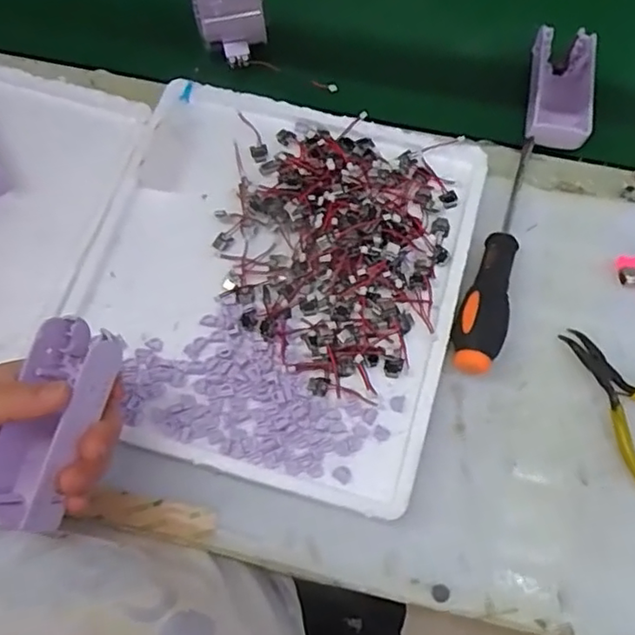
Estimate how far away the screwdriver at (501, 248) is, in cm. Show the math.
Opposite edges: (534, 142), (459, 369)
Real size across the line of sight ≈ 17.1 cm
Size in pixels = sqrt((534 - 459)^2 + (369 - 142)^2) = 239 px
Focal length ≈ 620 px
Distance = focal length * real size / size in pixels = 620 * 17.1 / 239 = 44.4 cm
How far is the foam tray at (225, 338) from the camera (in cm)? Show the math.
Opposite edges: (308, 108), (220, 472)
Real size across the line of sight ≈ 26.3 cm
Size in pixels = sqrt((308 - 220)^2 + (472 - 108)^2) = 374 px
Distance = focal length * real size / size in pixels = 620 * 26.3 / 374 = 43.6 cm
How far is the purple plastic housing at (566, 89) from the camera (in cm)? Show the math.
Opposite edges: (580, 28), (570, 150)
Real size across the line of sight ≈ 9.8 cm
Size in pixels = sqrt((580 - 570)^2 + (150 - 28)^2) = 122 px
Distance = focal length * real size / size in pixels = 620 * 9.8 / 122 = 49.8 cm
